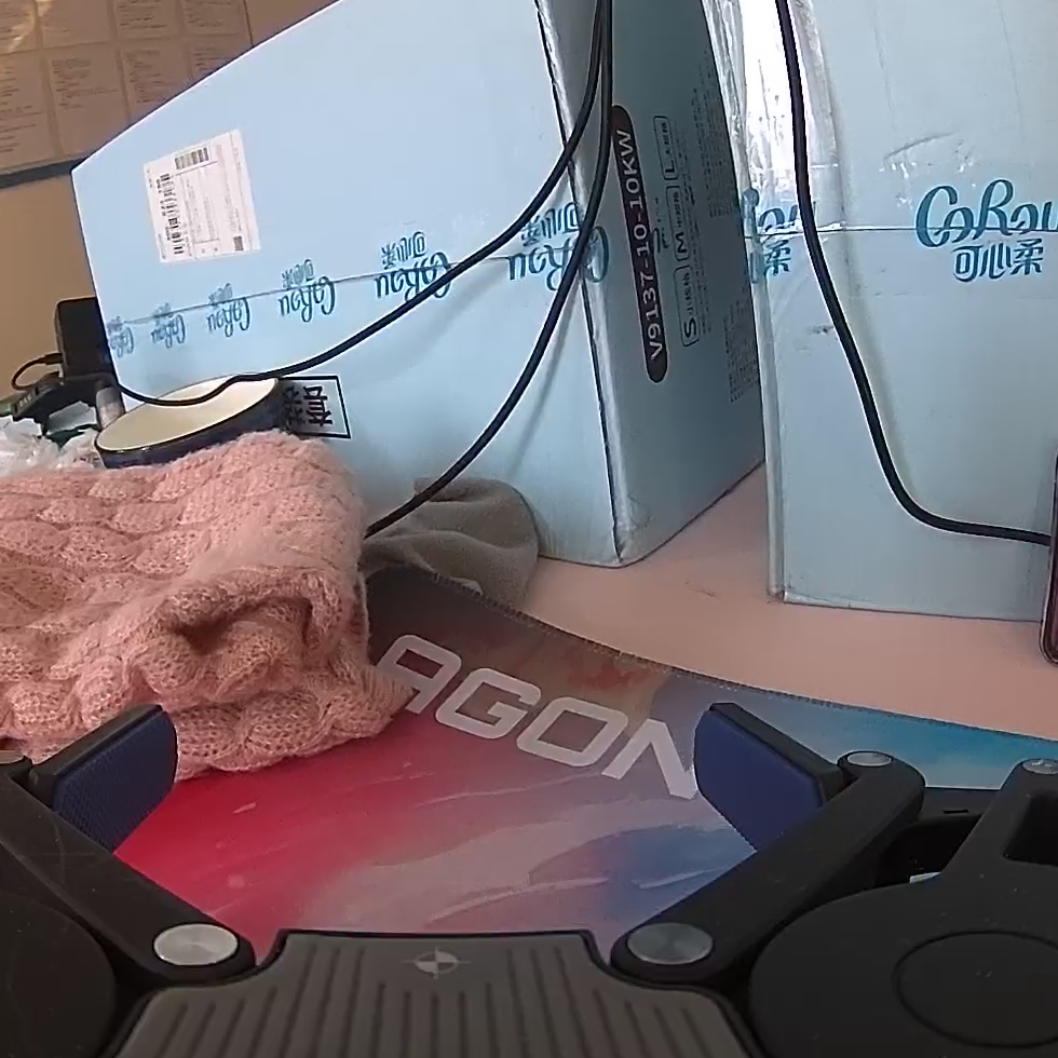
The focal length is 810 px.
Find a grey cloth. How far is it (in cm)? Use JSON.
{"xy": [472, 532], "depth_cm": 35.7}
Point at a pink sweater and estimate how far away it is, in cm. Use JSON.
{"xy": [197, 585], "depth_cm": 22.4}
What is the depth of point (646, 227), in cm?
32.1
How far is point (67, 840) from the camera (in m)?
0.072
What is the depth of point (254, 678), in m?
0.220
